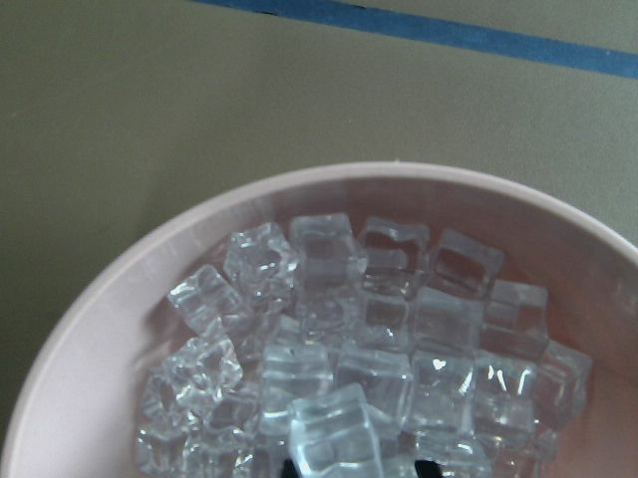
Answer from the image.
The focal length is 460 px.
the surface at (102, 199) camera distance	21.0 centimeters
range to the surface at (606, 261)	11.8 centimeters
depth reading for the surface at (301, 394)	16.0 centimeters
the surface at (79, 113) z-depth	20.6 centimeters
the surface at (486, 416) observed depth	16.1 centimeters
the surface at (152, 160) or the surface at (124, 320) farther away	the surface at (152, 160)
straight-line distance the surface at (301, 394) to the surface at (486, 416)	6.5 centimeters
